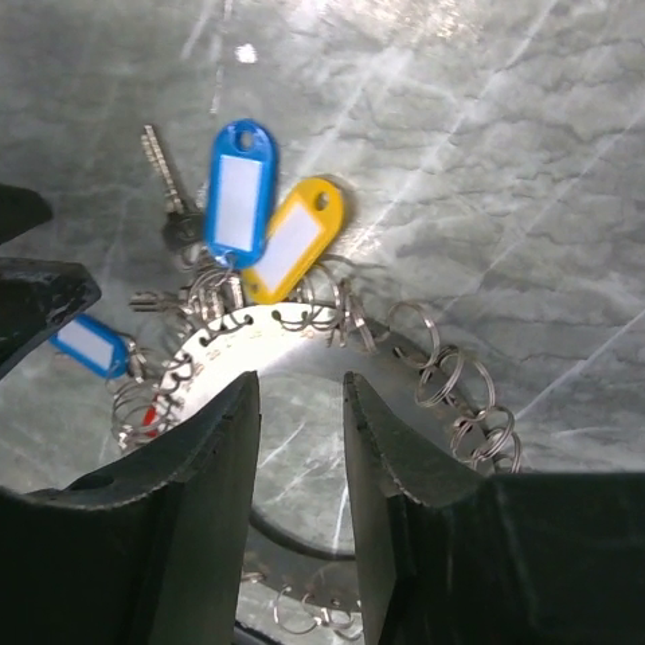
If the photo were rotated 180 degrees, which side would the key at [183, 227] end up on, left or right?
right
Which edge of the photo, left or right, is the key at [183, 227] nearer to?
left
